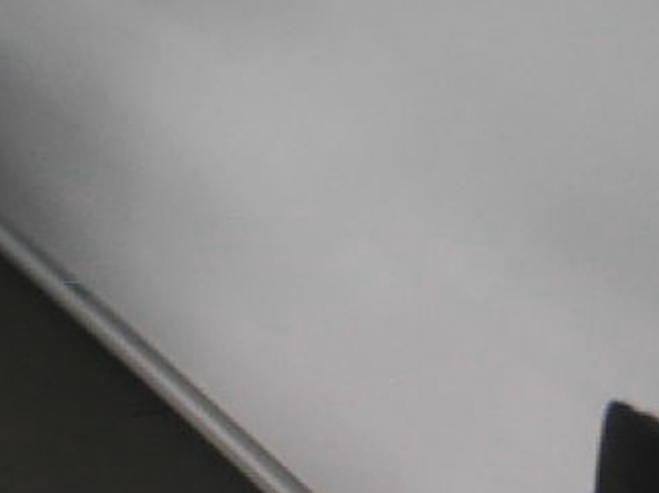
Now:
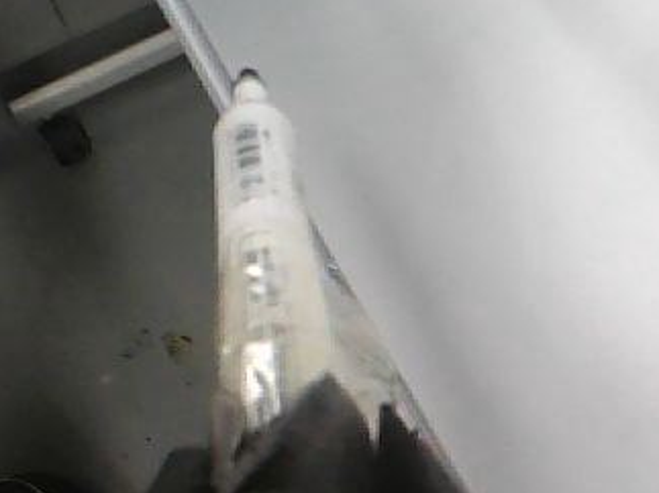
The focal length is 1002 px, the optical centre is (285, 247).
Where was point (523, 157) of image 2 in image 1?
[179, 133]
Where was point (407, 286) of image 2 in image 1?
[124, 266]
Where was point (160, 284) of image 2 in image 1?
out of view
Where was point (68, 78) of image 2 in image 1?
out of view
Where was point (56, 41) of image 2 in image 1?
out of view
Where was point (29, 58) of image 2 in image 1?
out of view
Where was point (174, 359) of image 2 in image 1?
out of view
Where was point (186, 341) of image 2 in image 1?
out of view
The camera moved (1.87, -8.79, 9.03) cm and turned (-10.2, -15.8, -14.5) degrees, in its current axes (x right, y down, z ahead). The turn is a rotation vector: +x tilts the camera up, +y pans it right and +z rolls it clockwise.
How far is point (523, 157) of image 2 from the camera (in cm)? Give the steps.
Same point in image 1: (179, 133)
Lens distortion: small
Corrected for the turn = (179, 133) rotated by (10.2, 15.8, 14.5) degrees = (514, -44)
Disparity in y = -44 - 157 = -201 px
Pixels from centre = -44 - 247 = -291 px
Depth = (focal length × move down - pixels from centre × move ahead) / disparity = (1002 × (-8.79) - (-291) × 9.03) / (-201) = (-8807.58 - (-2627.73)) / (-201) = -6179.85 / (-201) = 30.7 cm
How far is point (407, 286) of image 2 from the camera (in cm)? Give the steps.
Same point in image 1: (124, 266)
Lens distortion: small
Corrected for the turn = (124, 266) rotated by (10.2, 15.8, 14.5) degrees = (423, 81)
Disparity in y = 81 - 286 = -205 px
Pixels from centre = 81 - 247 = -166 px
Depth = (focal length × move down - pixels from centre × move ahead) / disparity = (1002 × (-8.79) - (-166) × 9.03) / (-205) = (-8807.58 - (-1498.98)) / (-205) = -7308.6 / (-205) = 35.7 cm
